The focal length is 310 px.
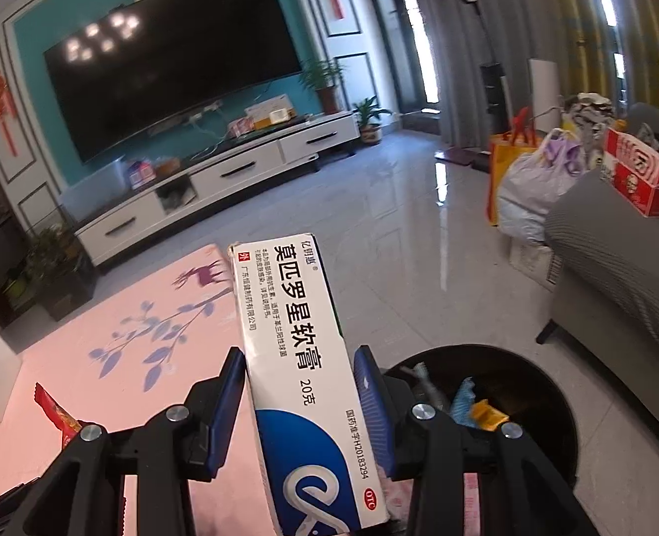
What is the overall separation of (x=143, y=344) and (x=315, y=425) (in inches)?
15.94

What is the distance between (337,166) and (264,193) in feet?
1.784

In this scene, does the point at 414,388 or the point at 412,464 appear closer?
the point at 412,464

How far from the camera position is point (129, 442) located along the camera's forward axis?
61mm

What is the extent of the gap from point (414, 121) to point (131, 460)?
9.307 feet

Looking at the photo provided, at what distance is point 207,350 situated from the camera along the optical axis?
359 millimetres

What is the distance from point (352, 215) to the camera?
1442 millimetres

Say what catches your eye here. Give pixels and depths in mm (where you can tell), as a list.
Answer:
- black trash bin [529, 392]: 240 mm
- red wrapper [56, 414]: 107 mm
- TV cabinet [218, 188]: 1794 mm
- grey sofa [628, 282]

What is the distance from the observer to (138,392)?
317 millimetres

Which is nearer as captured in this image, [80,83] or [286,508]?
[286,508]

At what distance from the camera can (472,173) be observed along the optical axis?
5.198 feet

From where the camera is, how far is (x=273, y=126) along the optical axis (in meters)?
1.877

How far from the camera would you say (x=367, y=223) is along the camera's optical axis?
1.355m

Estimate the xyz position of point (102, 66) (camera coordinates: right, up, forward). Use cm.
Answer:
(-140.3, 132.1, 122.3)

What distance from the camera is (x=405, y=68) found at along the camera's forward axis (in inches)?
89.94

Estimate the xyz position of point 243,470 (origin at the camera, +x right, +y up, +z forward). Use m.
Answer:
(-0.074, -0.184, 0.226)

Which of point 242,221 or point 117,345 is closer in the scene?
point 117,345

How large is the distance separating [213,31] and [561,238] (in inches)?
86.41
